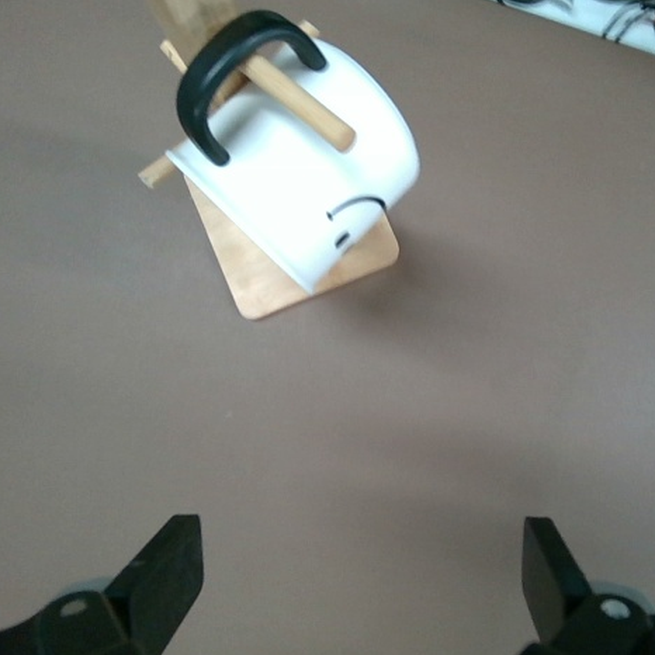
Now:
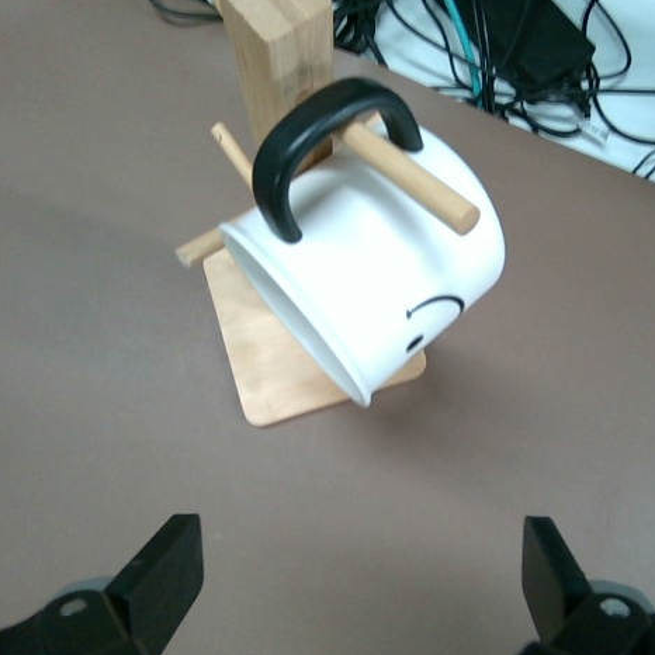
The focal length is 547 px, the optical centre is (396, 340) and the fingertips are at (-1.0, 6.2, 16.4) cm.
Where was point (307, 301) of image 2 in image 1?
[240, 216]
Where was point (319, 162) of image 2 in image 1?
[241, 88]
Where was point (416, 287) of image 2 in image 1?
[335, 191]
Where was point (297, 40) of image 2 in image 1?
out of view
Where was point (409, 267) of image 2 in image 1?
[326, 175]
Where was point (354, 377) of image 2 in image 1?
[294, 276]
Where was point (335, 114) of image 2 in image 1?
[236, 50]
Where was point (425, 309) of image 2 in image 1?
[345, 210]
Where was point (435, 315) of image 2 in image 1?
[357, 214]
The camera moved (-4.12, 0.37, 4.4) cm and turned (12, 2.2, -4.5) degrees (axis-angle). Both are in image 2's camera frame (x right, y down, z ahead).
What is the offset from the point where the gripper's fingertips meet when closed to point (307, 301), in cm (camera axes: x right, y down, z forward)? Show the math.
Match in image 1: (240, 216)
Lens distortion: small
With the camera's turn undone = (240, 216) rotated by (-12, -2.2, 4.5) degrees = (227, 319)
Shift in x = 227 - 307 = -80 px
Pixels from centre = 227 - 396 = -169 px
Depth = (focal length * move right - pixels from centre * move ahead) / shift = (547 * (-4.12) - (-169) * 4.4) / (-80) = (-2253.64 - (-743.6)) / (-80) = -1510.04 / (-80) = 18.9 cm
Right of the camera = (x - centre x) * depth / focal length = (307 - 396) * 18.9 / 547 = -3.1 cm
Down from the camera = (y - centre y) * depth / focal length = (301 - 340) * 18.9 / 547 = -1.3 cm
Offset = (right, down, depth) - fingertips = (-3.1, -1.3, 18.9) - (-1.0, 6.2, 16.4) = (-2.1, -7.5, 2.5) cm
Is that point where the fingertips would close? no
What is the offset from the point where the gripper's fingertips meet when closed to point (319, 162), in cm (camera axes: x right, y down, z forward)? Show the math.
Match in image 1: (241, 88)
Lens distortion: small
With the camera's turn undone = (241, 88) rotated by (-12, -2.2, 4.5) degrees = (245, 203)
Shift in x = 245 - 319 = -74 px
Pixels from centre = 245 - 396 = -151 px
Depth = (focal length * move right - pixels from centre * move ahead) / shift = (547 * (-4.12) - (-151) * 4.4) / (-74) = (-2253.64 - (-664.4)) / (-74) = -1589.24 / (-74) = 21.5 cm
Right of the camera = (x - centre x) * depth / focal length = (319 - 396) * 21.5 / 547 = -3.0 cm
Down from the camera = (y - centre y) * depth / focal length = (162 - 340) * 21.5 / 547 = -7.0 cm
Offset = (right, down, depth) - fingertips = (-3.0, -7.0, 21.5) - (-1.0, 6.2, 16.4) = (-2.0, -13.2, 5.1) cm
Is that point where the fingertips would close? no
